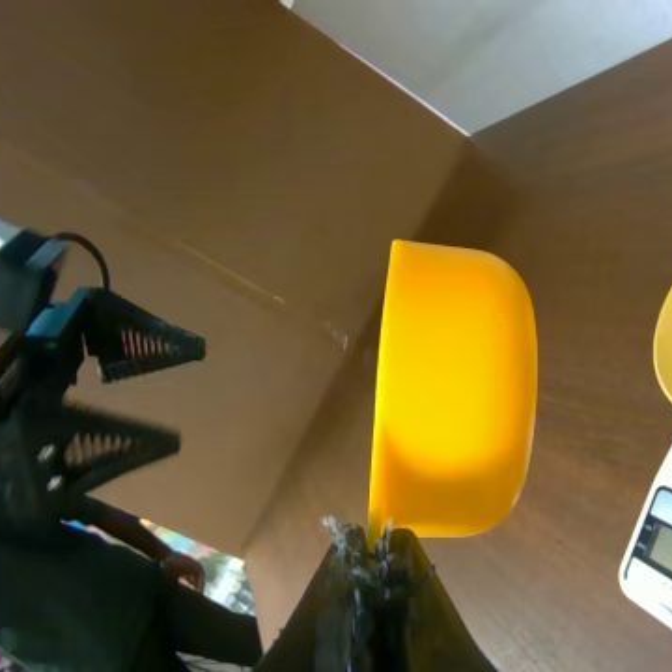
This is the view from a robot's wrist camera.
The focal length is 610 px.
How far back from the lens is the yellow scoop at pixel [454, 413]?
roughly 10.5cm
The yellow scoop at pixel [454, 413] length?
roughly 5.3cm
